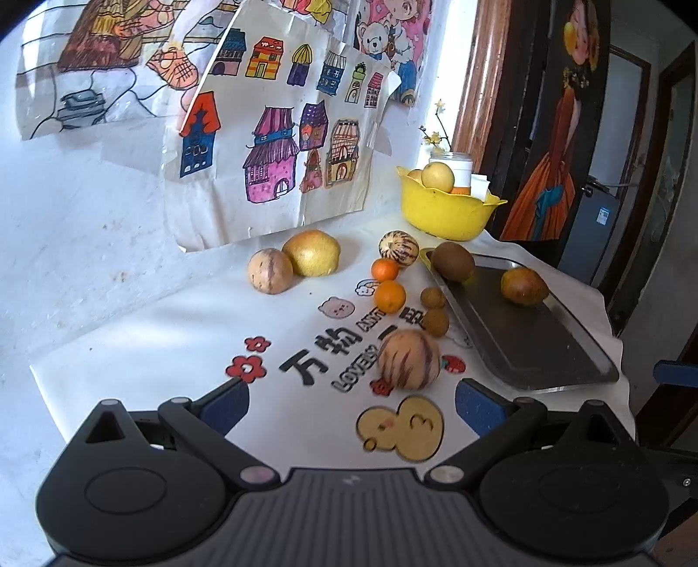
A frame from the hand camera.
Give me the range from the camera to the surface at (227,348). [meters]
0.250 m
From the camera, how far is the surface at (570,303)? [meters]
0.455 m
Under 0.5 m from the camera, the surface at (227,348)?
yes
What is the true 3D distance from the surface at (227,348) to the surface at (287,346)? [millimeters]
51 mm
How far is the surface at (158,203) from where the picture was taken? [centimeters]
24.4 cm
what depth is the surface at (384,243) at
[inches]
16.9 in
